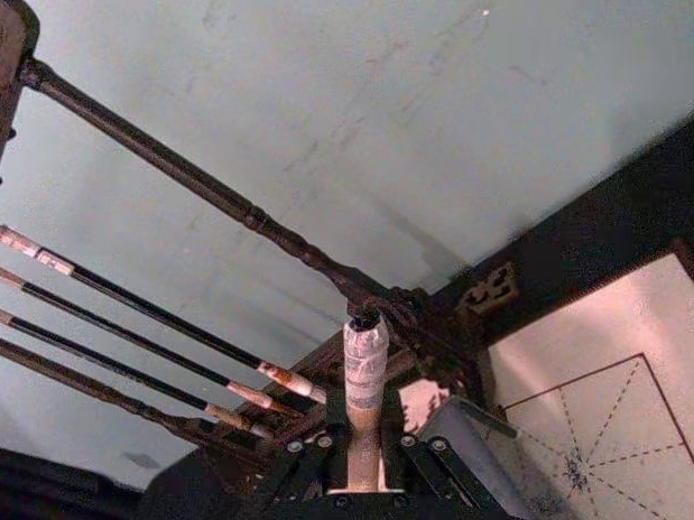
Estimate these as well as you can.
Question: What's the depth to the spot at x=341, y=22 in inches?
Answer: ~11.0 inches

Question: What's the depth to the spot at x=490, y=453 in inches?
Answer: ~8.5 inches

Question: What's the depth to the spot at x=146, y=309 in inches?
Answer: ~11.1 inches

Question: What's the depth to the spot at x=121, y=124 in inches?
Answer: ~8.4 inches

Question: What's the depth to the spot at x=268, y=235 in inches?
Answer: ~9.8 inches

